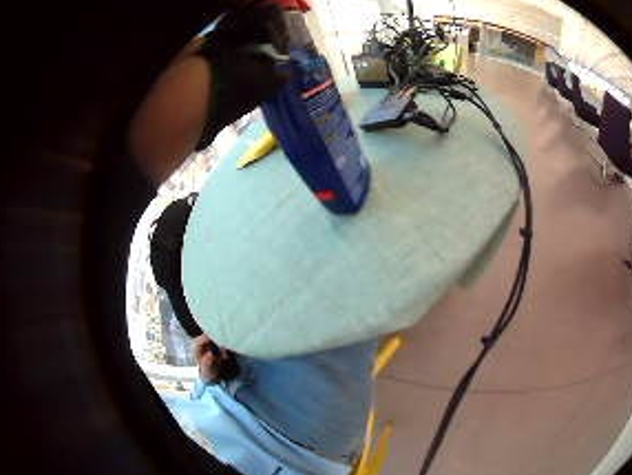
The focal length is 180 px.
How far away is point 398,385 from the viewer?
0.573 m

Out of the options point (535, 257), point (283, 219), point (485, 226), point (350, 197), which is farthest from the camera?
point (535, 257)

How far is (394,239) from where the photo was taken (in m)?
0.143

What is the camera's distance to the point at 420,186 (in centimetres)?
15.2

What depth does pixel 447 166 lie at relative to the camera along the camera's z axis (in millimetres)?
144

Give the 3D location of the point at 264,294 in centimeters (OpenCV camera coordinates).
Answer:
(-6.3, 6.2, 20.0)

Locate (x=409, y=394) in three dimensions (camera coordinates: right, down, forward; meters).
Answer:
(0.338, 0.714, 0.527)

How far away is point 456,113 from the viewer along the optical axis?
17.3 cm

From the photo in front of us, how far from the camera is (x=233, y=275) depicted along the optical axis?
0.818 feet

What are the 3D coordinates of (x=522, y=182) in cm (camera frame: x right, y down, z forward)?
(19.4, -6.3, 8.8)

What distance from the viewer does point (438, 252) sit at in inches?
4.56

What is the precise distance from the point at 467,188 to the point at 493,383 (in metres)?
0.957

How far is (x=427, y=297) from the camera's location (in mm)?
109

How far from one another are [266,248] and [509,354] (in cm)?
101.4

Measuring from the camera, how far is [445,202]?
0.130 meters

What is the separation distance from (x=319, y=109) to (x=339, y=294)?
144 mm

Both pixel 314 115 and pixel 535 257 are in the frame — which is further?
pixel 535 257

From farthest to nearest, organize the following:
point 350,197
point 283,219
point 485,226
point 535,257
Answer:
point 535,257, point 283,219, point 350,197, point 485,226

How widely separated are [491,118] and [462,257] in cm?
19.9

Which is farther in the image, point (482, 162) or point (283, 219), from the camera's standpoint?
point (283, 219)

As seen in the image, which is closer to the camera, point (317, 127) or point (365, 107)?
point (317, 127)

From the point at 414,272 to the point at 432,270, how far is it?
14 millimetres

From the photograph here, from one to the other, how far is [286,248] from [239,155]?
1.492 ft
